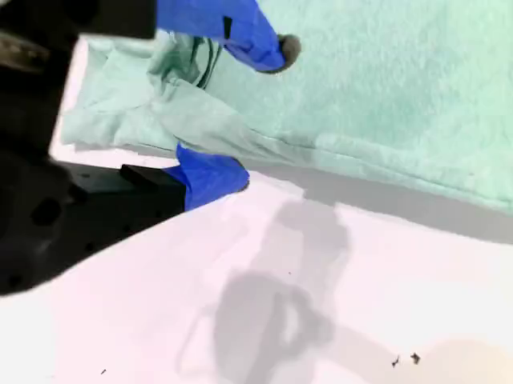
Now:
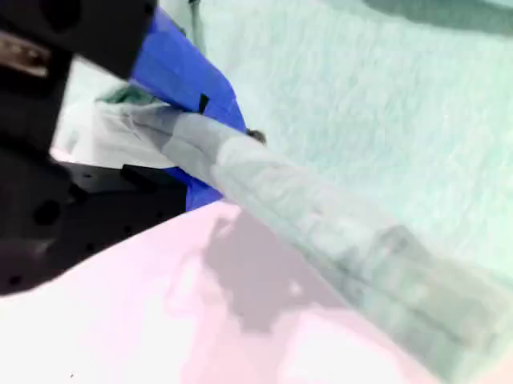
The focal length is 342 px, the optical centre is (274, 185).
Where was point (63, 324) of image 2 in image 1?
[89, 335]
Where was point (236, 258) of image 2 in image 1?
[275, 242]
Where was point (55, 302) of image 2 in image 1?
[81, 313]
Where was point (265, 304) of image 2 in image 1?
[308, 282]
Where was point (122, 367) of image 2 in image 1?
[155, 371]
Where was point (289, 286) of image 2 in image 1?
[331, 262]
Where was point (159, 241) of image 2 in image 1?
[195, 237]
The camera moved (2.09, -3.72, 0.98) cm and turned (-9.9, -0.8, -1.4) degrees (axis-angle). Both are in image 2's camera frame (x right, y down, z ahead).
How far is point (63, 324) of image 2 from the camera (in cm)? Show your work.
In image 1: (89, 335)
Lens distortion: too large to triangulate
Estimated depth ≈ 22.5 cm
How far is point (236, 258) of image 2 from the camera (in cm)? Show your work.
In image 1: (275, 242)
Lens distortion: too large to triangulate
Estimated depth ≈ 16.6 cm
